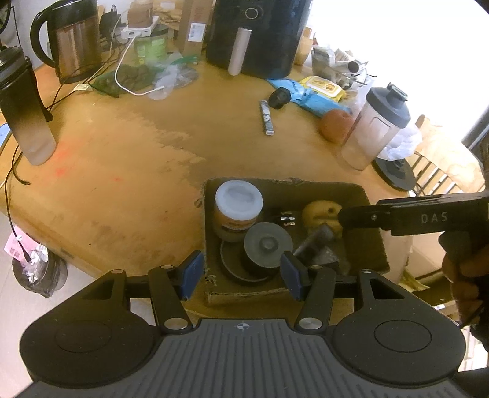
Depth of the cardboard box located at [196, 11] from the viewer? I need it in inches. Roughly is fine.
17
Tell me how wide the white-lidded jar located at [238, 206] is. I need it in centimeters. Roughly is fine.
5
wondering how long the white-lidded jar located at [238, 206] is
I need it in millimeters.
75
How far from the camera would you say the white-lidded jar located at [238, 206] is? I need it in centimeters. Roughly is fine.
25
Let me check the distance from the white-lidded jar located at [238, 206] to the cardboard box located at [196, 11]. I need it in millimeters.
571
